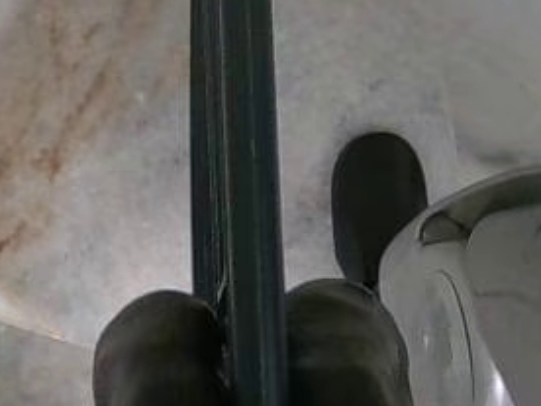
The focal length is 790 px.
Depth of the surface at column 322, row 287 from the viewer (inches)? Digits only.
3.4
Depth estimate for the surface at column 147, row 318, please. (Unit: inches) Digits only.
3.3
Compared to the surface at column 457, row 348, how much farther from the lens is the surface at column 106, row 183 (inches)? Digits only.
12.1
